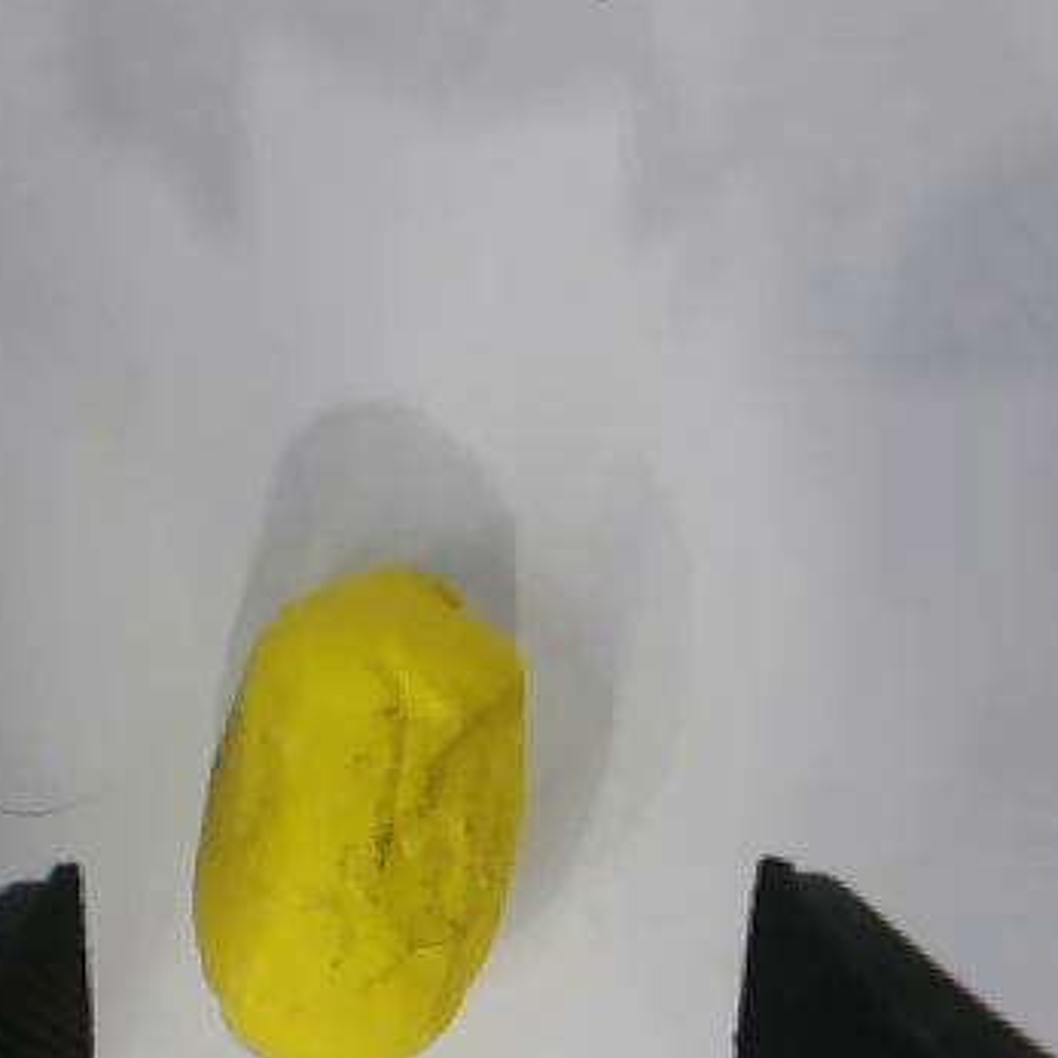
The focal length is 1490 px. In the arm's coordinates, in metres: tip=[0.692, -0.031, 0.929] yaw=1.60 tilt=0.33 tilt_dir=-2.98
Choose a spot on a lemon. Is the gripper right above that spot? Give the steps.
Lemon: at (364, 815)
Going straight down, the gripper lands at: (425, 810)
Gap right in the picture ≈ -0.008 m
Gap up in the picture ≈ 0.000 m
Picture right, in the arm's axes = (cos(yaw), sin(yaw)) = (cos(1.60), sin(1.60)) = (-0.029, 1.000)
Picture up, in the arm's axes = (-sin(yaw), cos(yaw)) = (-1.000, -0.029)
Move = gap right × picture right + gap up × picture up = -0.008 × (-0.029, 1.000) + 0.000 × (-1.000, -0.029) = (0.000, -0.008) m
Target = tip + move = (0.692, -0.031) + (0.000, -0.008) = (0.692, -0.039) m
Distance to move = √(0.000² + (-0.008)²) = 0.008 m
Lined up (within 0.02 m)? 0.008 < 0.02, so yes
